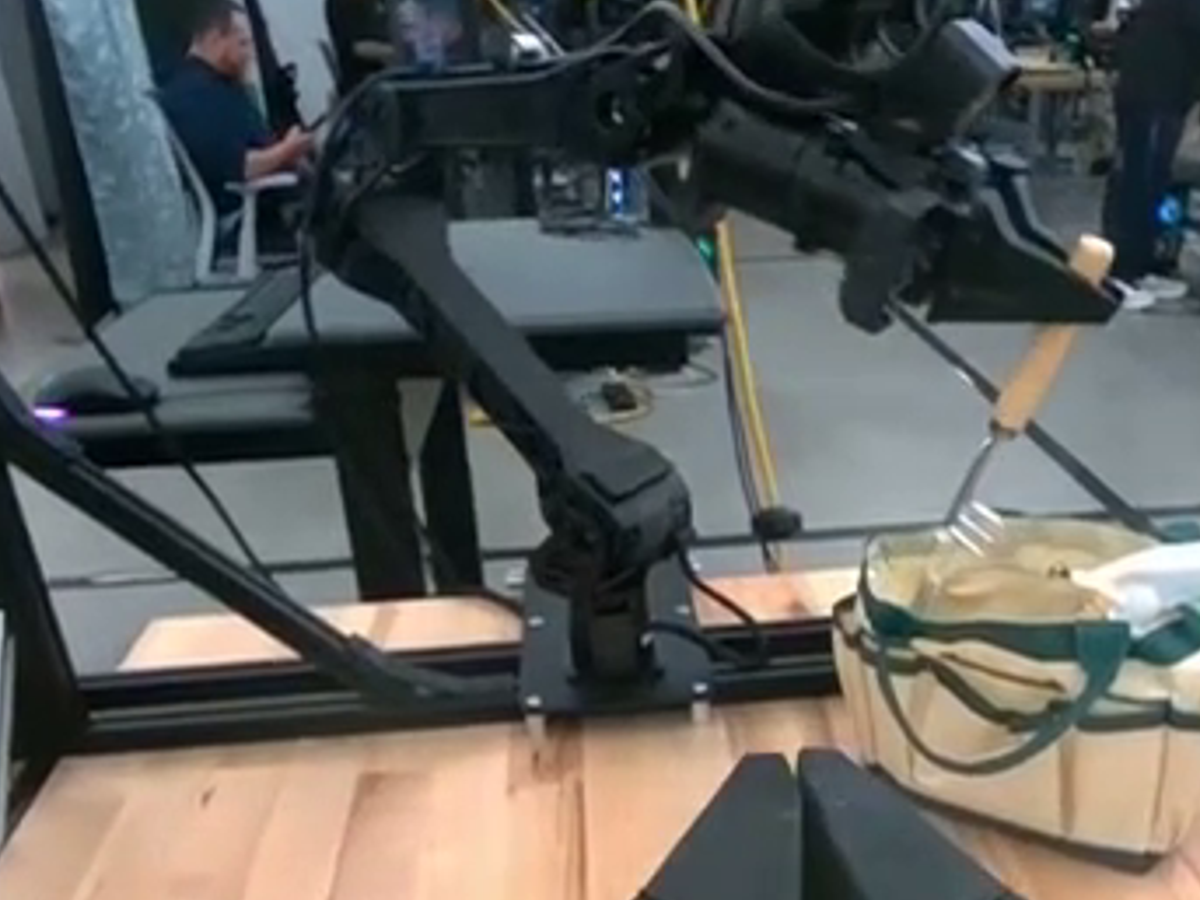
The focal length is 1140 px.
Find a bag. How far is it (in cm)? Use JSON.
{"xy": [1030, 716], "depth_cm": 56.5}
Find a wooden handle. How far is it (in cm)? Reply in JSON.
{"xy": [1054, 341], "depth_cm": 53.0}
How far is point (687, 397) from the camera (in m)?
3.992
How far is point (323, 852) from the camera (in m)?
0.635
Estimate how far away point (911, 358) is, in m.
4.366
